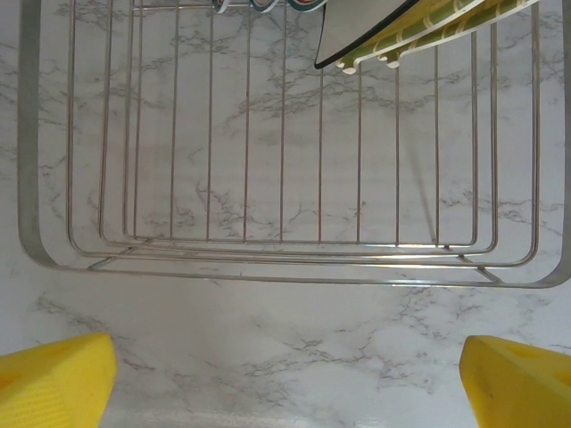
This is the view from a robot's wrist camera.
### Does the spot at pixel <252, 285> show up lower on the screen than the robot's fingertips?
no

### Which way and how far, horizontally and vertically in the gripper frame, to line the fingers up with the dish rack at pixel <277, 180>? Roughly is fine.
left by 0.01 m, down by 0.03 m

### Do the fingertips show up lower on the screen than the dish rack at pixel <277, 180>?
yes

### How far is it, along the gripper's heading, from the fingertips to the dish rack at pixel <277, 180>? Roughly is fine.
0.22 m

